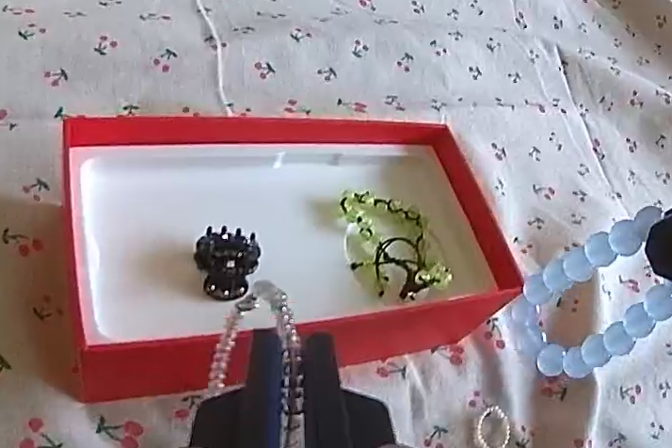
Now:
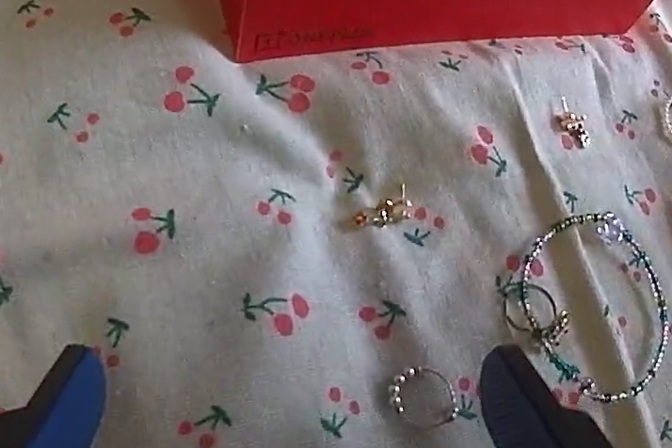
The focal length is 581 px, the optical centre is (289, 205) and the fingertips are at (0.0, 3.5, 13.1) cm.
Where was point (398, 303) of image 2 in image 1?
out of view
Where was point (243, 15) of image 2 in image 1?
[81, 385]
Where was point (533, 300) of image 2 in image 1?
out of view
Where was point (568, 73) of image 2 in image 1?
[381, 401]
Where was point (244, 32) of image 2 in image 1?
[85, 388]
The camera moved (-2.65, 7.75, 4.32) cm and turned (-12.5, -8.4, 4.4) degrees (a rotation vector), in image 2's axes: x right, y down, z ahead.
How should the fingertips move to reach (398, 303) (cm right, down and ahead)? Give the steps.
Match in image 1: out of view, so can't triangulate
Depth ≈ 15.5 cm
Right of the camera = (x - centre x) × depth / focal length = (398 - 289) × 15.5 / 581 = 2.9 cm
Down from the camera = (y - centre y) × depth / focal length = (303 - 205) × 15.5 / 581 = 2.6 cm
From the fingertips = (right, down, depth) - fingertips = (2.9, 2.6, 15.5) - (0.0, 3.5, 13.1) = (2.9, -0.9, 2.4) cm
Would closing now pinch that exact spot? no
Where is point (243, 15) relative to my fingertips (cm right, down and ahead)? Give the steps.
Match in image 1: (81, 385)
Lens distortion: too large to triangulate
Depth ≈ 15.8 cm
Right of the camera ≈ -1.3 cm
Down from the camera ≈ -5.4 cm
From the fingertips = (right, down, depth) - fingertips = (-1.3, -5.4, 15.8) - (0.0, 3.5, 13.1) = (-1.3, -8.9, 2.7) cm
Would closing now pinch that exact spot? no
